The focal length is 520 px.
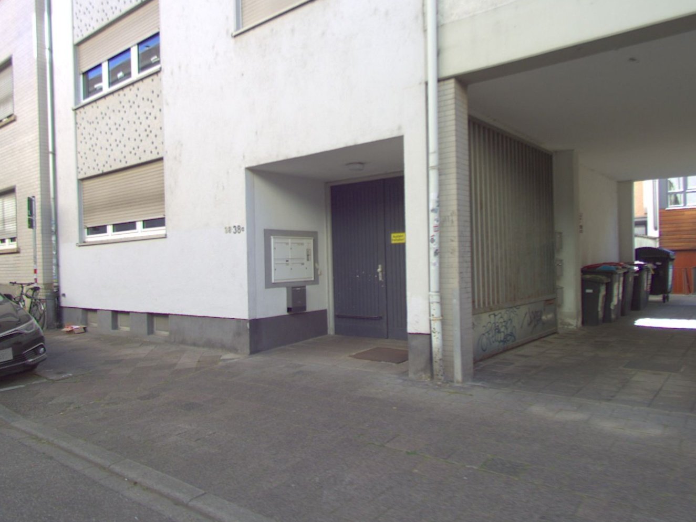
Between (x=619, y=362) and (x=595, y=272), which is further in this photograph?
(x=595, y=272)

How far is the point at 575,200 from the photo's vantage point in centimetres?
978

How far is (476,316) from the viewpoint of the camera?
5.96 meters

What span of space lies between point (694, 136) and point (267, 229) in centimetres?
715

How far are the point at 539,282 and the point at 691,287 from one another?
15.1m

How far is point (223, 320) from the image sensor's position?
789 cm

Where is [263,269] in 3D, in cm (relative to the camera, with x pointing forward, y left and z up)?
(783, 128, -12)

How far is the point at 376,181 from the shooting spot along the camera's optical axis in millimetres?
8533

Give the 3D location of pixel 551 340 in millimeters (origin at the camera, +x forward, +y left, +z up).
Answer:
(8320, -3064, -1176)

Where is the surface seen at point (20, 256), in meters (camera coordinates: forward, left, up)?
(11.78, 7.80, 0.12)

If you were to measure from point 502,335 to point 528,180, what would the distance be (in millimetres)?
2437

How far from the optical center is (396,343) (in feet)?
26.8

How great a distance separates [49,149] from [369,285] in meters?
7.86

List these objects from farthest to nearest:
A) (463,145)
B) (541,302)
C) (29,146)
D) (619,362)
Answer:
(29,146), (541,302), (619,362), (463,145)

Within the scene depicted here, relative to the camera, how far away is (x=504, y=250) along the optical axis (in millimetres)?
7312

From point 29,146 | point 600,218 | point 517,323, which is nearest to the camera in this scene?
point 517,323

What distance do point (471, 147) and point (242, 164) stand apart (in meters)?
3.31

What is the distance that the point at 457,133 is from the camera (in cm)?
574

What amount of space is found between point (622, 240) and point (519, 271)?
27.3 ft

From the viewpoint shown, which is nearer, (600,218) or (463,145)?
(463,145)

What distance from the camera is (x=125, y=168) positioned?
965cm

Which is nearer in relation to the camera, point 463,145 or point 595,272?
point 463,145

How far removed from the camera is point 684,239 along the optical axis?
20.2m
